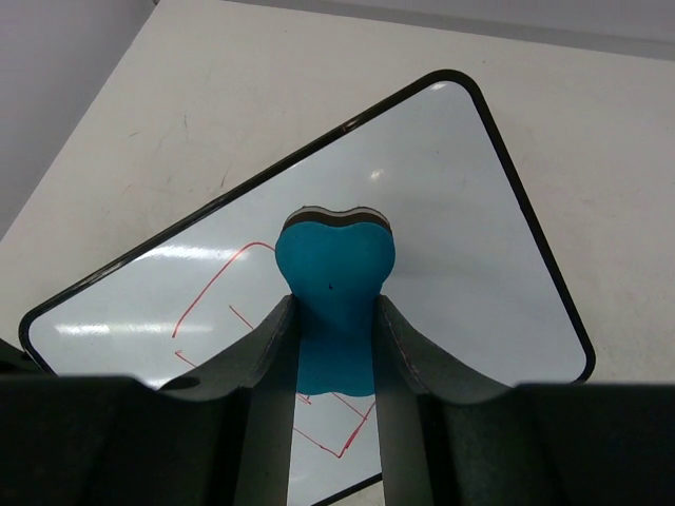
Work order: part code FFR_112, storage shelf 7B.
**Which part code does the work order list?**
FFR_112

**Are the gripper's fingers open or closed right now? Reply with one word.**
Closed

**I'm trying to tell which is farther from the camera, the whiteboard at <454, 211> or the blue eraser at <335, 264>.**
The whiteboard.

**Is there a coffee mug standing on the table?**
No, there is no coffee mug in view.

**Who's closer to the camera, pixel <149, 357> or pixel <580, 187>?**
Pixel <149, 357>.

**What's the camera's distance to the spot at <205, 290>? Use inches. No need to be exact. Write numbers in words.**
Ten inches.

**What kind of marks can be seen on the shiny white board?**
It has thin red hand-drawn lines, some curved and some straight.

